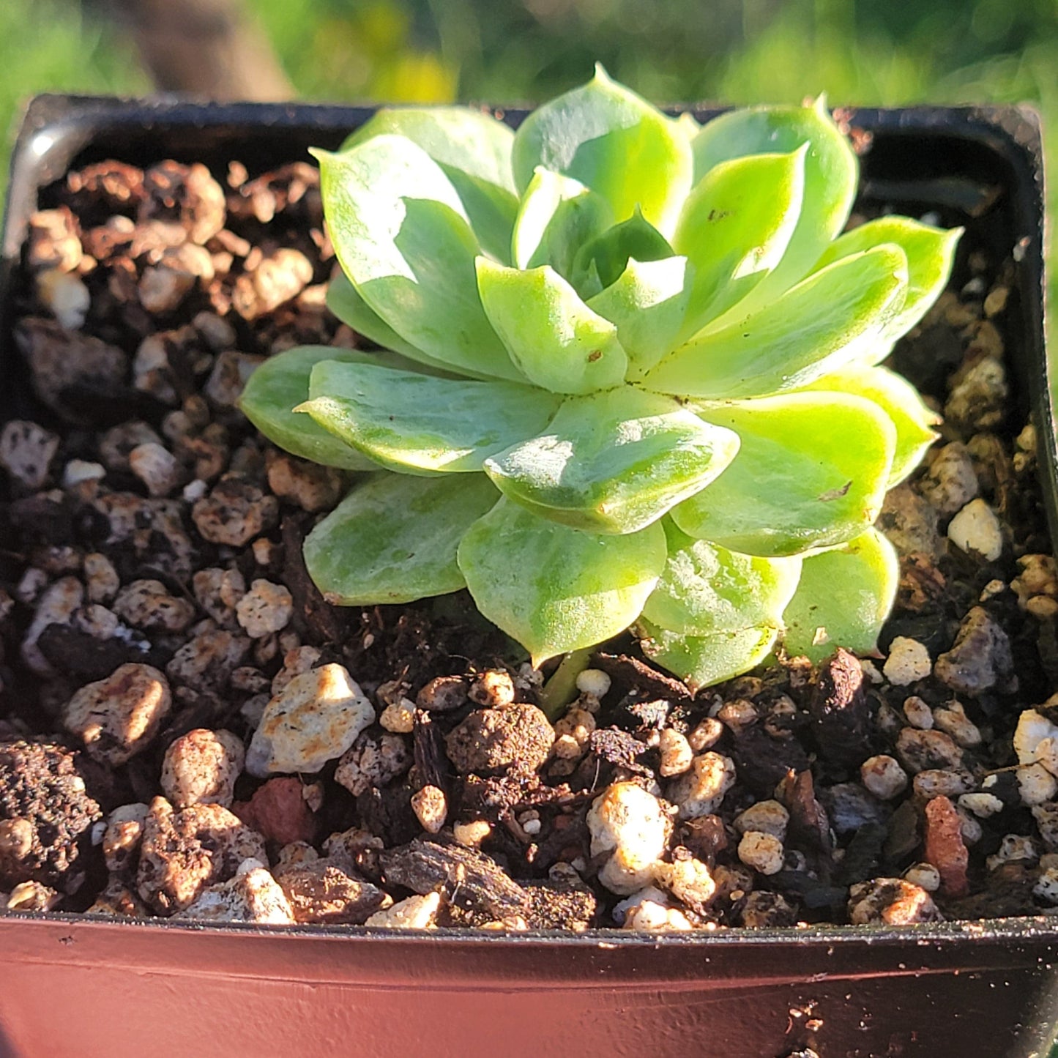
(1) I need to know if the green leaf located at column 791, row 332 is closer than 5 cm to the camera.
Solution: No
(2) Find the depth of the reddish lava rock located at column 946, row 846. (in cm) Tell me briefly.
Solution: Approximately 11.7 cm.
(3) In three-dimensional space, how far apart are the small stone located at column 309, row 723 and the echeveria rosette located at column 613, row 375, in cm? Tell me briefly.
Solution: Just about 3.4 cm.
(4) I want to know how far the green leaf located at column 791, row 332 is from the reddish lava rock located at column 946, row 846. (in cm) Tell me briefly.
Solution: Best guess: 3.8 cm.
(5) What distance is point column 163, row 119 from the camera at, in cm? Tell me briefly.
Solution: Maybe 15.5 cm.
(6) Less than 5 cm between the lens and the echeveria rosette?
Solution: No
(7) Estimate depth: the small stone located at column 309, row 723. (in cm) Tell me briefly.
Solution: Roughly 12.4 cm from the viewpoint.
